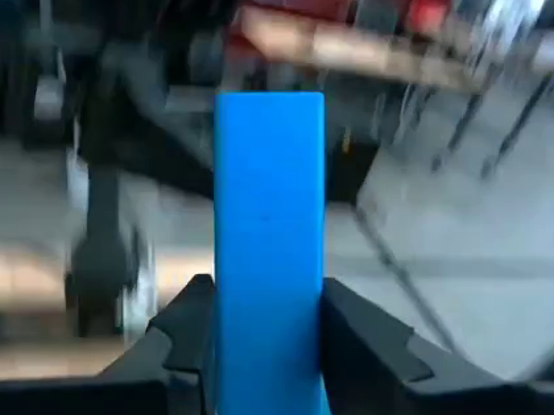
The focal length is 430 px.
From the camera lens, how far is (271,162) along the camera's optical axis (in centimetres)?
9.2

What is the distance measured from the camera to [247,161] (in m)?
0.091

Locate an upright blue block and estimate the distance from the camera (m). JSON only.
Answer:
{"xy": [268, 248], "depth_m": 0.091}

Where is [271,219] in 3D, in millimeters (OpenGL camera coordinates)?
(-2, -3, -91)

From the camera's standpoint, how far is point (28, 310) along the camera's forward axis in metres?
0.555

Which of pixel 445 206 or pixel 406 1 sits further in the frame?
pixel 406 1

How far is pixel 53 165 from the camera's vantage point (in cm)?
228.5

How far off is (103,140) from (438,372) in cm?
17.5

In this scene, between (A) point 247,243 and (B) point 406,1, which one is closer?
(A) point 247,243

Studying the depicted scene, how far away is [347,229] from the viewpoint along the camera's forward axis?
263.3 cm

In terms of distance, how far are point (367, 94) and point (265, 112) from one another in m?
4.118

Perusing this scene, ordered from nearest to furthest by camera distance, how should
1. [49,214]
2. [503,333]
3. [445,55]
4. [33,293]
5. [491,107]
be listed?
[33,293] → [49,214] → [503,333] → [445,55] → [491,107]

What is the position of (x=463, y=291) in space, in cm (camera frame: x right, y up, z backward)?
(99.8, -45.8, -240.1)

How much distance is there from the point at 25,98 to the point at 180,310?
5.87 inches

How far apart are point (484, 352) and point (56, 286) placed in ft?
6.557

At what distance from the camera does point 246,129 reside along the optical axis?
91 mm

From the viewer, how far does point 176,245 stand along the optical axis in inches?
79.30

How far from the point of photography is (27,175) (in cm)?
213.9
